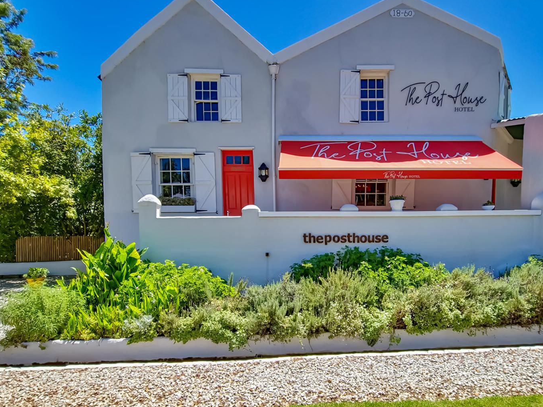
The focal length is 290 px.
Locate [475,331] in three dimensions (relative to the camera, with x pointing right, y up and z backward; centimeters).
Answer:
(423, -265, -562)

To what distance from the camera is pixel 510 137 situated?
11.9 meters

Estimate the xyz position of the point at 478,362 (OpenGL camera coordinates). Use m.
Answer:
(3.74, -2.86, -4.86)

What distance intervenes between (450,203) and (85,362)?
44.0 feet

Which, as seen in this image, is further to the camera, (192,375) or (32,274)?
(32,274)

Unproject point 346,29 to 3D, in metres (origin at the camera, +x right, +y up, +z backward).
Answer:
(3.09, 7.06, -11.86)

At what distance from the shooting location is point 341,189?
1210cm

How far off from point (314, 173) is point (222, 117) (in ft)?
16.0

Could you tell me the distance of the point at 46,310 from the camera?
5776 mm

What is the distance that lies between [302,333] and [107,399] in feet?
10.7

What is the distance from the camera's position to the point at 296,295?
6299 millimetres

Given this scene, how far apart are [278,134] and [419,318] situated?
864 cm

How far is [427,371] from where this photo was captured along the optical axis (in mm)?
4648

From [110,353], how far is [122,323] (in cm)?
54

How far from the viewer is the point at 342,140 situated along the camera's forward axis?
11.5 m

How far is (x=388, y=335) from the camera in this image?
557 centimetres

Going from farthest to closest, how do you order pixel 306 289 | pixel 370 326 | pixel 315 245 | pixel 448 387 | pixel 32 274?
1. pixel 32 274
2. pixel 315 245
3. pixel 306 289
4. pixel 370 326
5. pixel 448 387

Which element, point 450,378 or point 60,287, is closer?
point 450,378

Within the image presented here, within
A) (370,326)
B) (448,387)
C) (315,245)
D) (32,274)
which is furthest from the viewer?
(32,274)

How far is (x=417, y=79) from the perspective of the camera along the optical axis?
1182cm

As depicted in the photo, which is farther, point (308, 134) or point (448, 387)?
point (308, 134)

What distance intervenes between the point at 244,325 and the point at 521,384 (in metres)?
4.67

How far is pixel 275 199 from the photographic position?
11.9 meters
